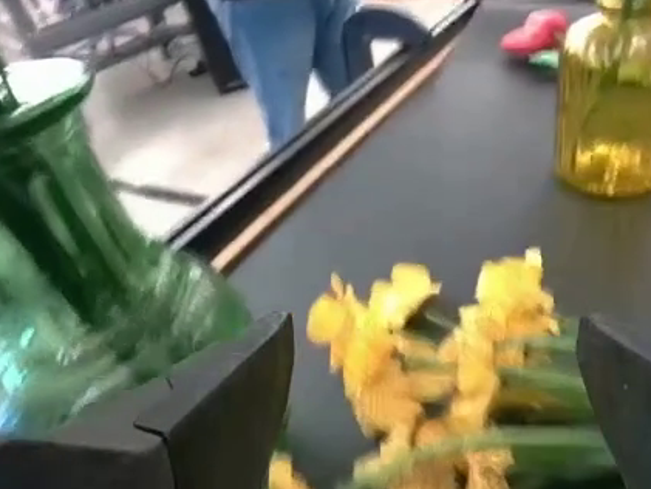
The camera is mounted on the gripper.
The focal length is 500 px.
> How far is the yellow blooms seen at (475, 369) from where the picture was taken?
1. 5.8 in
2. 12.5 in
1.
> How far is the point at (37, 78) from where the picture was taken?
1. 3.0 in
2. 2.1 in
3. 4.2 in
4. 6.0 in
3.
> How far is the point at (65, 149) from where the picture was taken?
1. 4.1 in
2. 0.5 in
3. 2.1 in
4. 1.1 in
1.
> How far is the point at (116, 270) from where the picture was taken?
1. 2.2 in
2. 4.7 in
2.
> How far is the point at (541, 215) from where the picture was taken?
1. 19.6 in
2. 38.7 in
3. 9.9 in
3.
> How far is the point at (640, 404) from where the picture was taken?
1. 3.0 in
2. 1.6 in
1.
